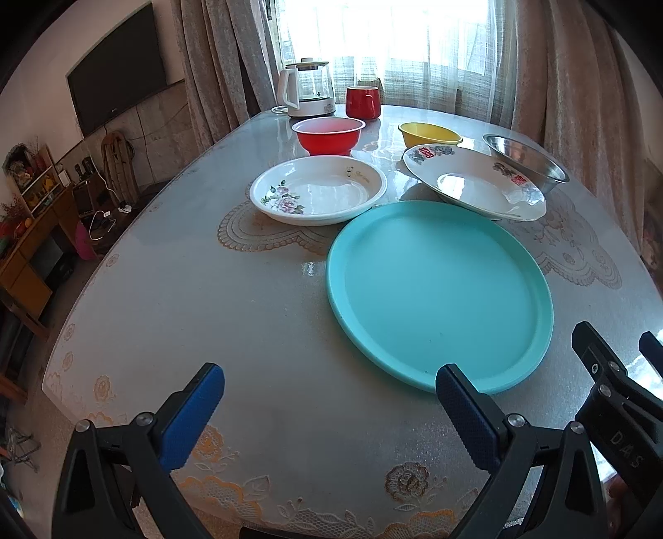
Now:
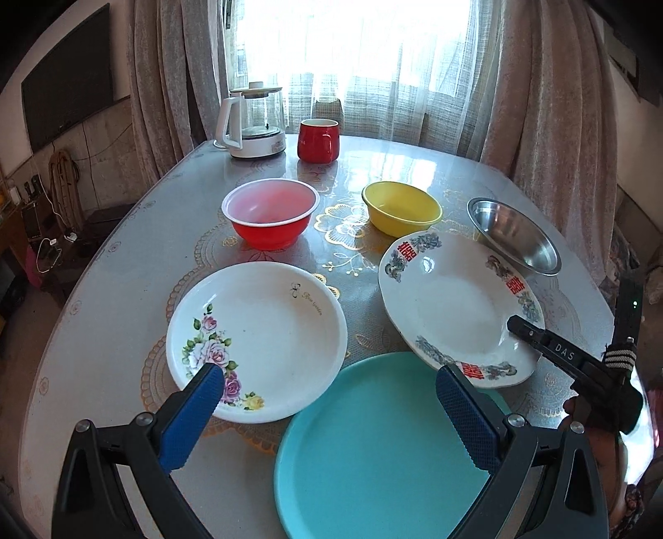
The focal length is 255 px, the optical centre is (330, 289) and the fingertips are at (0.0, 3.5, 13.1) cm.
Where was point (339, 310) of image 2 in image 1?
[381, 173]
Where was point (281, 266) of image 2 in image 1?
[339, 157]
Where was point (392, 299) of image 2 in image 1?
[416, 172]
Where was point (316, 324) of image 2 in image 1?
[364, 187]
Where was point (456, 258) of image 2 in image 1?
[467, 162]
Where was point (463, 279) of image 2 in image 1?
[475, 176]
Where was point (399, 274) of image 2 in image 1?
[420, 161]
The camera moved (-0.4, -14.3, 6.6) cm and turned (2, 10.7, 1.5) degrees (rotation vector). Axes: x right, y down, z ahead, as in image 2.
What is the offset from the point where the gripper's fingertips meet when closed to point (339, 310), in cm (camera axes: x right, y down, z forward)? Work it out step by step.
In image 1: (381, 173)
Lens distortion: too large to triangulate
Depth by eye: about 21.6 cm
Right of the camera = (x - centre x) * depth / focal length = (339 - 330) * 21.6 / 255 = 0.8 cm
Down from the camera = (y - centre y) * depth / focal length = (310 - 289) * 21.6 / 255 = 1.8 cm
From the fingertips = (right, down, depth) - fingertips = (0.8, 1.8, 21.6) - (0.0, 3.5, 13.1) = (0.8, -1.7, 8.5) cm
Is that point where the fingertips would close? no
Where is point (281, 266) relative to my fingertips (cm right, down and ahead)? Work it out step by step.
In image 1: (339, 157)
Lens distortion: too large to triangulate
Depth by eye: about 24.5 cm
Right of the camera = (x - centre x) * depth / focal length = (281 - 330) * 24.5 / 255 = -4.7 cm
Down from the camera = (y - centre y) * depth / focal length = (266 - 289) * 24.5 / 255 = -2.2 cm
From the fingertips = (right, down, depth) - fingertips = (-4.7, -2.2, 24.5) - (0.0, 3.5, 13.1) = (-4.7, -5.7, 11.4) cm
Is that point where the fingertips would close? no
